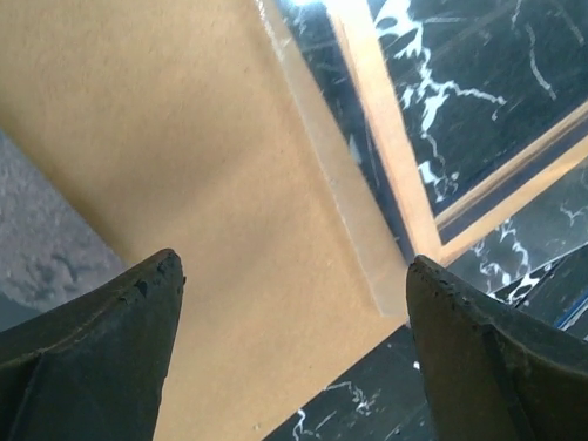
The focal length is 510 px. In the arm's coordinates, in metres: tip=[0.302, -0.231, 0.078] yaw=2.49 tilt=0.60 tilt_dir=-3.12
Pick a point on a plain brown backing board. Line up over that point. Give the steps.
Plain brown backing board: pixel (87, 20)
Going straight down, the gripper lands at: (223, 183)
Error right in the image ≈ -0.038 m
Error up in the image ≈ 0.063 m
Image right, in the arm's axes = (cos(yaw), sin(yaw)) = (cos(2.49), sin(2.49)) = (-0.795, 0.606)
Image up, in the arm's axes = (-sin(yaw), cos(yaw)) = (-0.606, -0.795)
Move = error right × image right + error up × image up = -0.038 × (-0.795, 0.606) + 0.063 × (-0.606, -0.795) = (-0.008, -0.073) m
New position = tip + move = (0.302, -0.231) + (-0.008, -0.073) = (0.294, -0.304) m
Length of the move = √((-0.008)² + (-0.073)²) = 0.073 m
Already lined up (within 0.02 m)? 0.073 ≥ 0.02, so no
